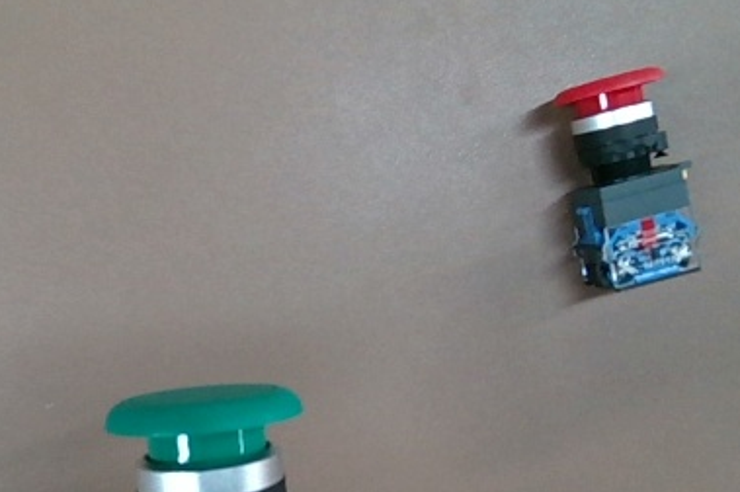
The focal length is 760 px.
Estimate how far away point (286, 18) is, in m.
0.29
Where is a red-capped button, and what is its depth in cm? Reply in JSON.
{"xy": [610, 92], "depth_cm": 27.0}
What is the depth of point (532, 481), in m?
0.31
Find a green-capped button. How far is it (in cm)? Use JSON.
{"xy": [211, 424], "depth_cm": 13.8}
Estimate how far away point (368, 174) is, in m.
0.30
